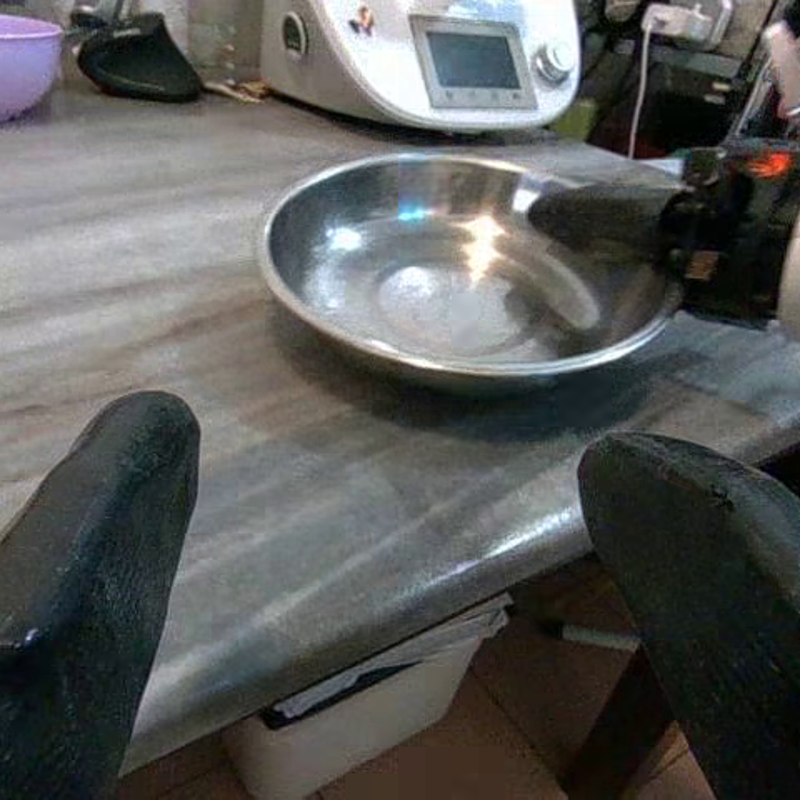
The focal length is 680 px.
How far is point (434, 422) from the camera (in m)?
0.227
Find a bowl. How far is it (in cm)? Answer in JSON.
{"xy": [414, 259], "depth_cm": 31.0}
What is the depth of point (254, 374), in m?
0.240
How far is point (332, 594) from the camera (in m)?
0.165
